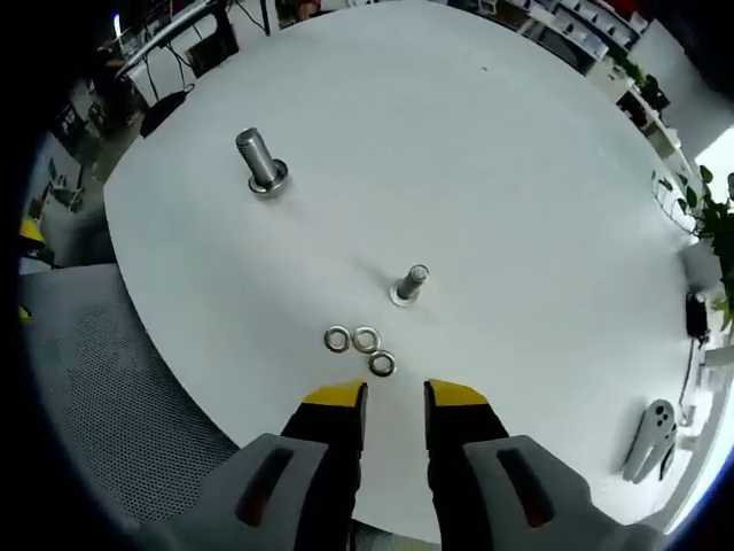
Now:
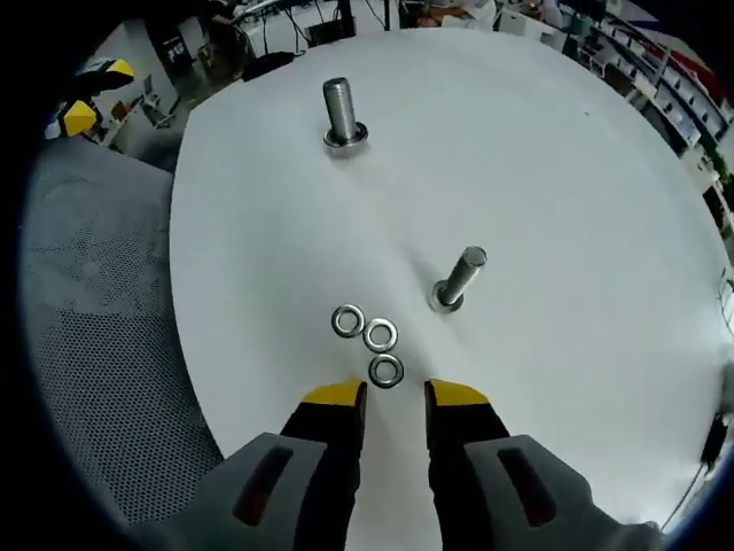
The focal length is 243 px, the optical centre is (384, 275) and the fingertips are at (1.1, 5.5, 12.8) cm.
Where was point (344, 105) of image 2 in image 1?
[260, 153]
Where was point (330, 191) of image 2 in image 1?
[272, 234]
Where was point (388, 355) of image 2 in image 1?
[380, 352]
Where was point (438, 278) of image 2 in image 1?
[394, 278]
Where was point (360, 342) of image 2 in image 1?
[353, 349]
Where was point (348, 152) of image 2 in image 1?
[275, 192]
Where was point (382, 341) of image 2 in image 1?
[370, 343]
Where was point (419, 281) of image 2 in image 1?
[378, 287]
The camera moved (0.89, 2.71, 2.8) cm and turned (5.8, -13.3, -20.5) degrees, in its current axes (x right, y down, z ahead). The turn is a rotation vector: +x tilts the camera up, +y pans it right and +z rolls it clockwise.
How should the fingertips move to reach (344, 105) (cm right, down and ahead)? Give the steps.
Match in image 1: (260, 153)
Lens distortion: too large to triangulate
Depth by eye ≈ 14.1 cm
Right of the camera ≈ -2.9 cm
Down from the camera ≈ -12.2 cm
From the fingertips = (right, down, depth) − fingertips = (-2.9, -12.2, 14.1) − (1.1, 5.5, 12.8) = (-4.0, -17.7, 1.3) cm
Would the fingertips close on that exact spot? no
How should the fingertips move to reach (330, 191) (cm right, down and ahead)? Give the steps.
Match in image 1: (272, 234)
Lens distortion: small
With the camera's turn undone = (272, 234) rotated by (-5.8, 13.3, 20.5) degrees = (350, 236)
Parallax in y = 236 − 191 = 45 px
Pixels from centre = 236 − 275 = -39 px
Depth = (focal length × move down − pixels from centre × move ahead) ÷ parallax = (243 × 2.71 − (-39) × 2.8) ÷ 45 = (658.53 − (-109.2)) ÷ 45 = 767.73 ÷ 45 = 17.1 cm
Right of the camera ≈ -4.1 cm
Down from the camera ≈ -6.3 cm
From the fingertips = (right, down, depth) − fingertips = (-4.1, -6.3, 17.1) − (1.1, 5.5, 12.8) = (-5.2, -11.8, 4.3) cm
Would the fingertips close on that exact spot? no
